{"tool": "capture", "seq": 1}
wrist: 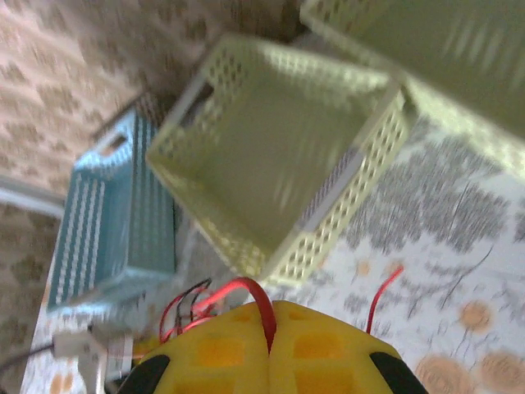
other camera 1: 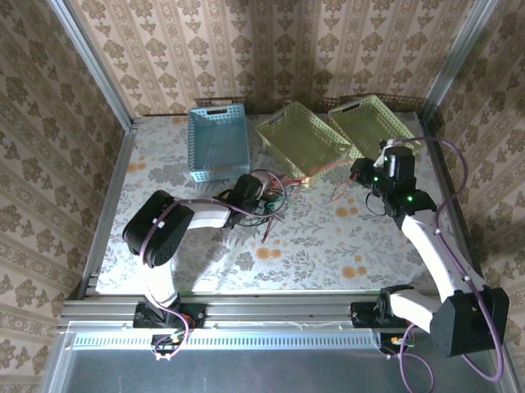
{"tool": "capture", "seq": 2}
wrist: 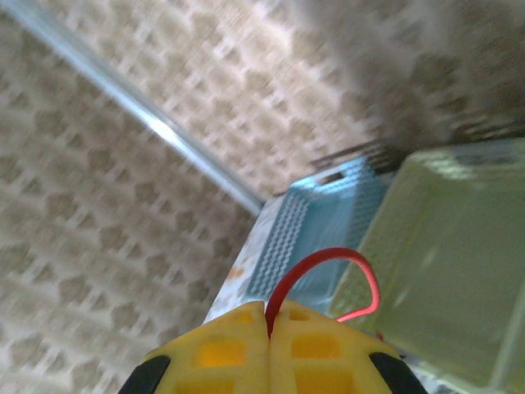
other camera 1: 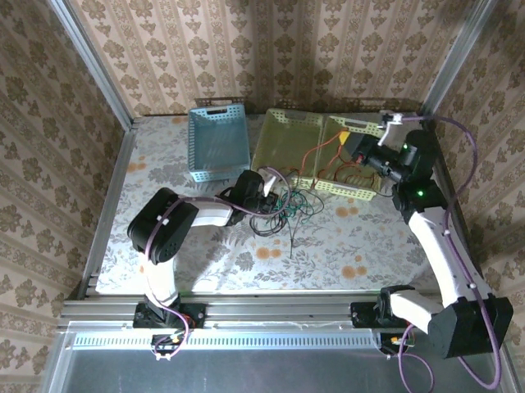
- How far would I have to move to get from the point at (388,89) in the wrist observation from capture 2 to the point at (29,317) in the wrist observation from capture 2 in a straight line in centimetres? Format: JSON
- {"estimate_cm": 83.7}
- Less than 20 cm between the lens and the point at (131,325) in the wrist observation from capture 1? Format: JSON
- {"estimate": false}
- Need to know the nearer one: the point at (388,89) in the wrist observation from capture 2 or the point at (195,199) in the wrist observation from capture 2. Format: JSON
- {"estimate": "point at (388,89) in the wrist observation from capture 2"}
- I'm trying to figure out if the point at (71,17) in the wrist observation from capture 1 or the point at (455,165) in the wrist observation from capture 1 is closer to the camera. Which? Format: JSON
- {"estimate": "point at (455,165) in the wrist observation from capture 1"}
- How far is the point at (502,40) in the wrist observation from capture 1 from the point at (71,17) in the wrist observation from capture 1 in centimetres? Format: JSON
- {"estimate_cm": 51.8}
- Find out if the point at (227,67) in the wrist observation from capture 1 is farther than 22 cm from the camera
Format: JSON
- {"estimate": true}
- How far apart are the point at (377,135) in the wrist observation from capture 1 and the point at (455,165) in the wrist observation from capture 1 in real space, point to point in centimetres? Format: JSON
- {"estimate_cm": 7.7}
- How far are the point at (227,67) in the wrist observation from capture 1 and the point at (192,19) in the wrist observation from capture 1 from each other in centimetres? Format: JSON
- {"estimate_cm": 8.7}
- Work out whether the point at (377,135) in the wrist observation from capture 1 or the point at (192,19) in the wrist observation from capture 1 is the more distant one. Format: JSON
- {"estimate": "point at (192,19) in the wrist observation from capture 1"}
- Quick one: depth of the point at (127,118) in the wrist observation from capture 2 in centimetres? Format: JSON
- {"estimate_cm": 84.5}
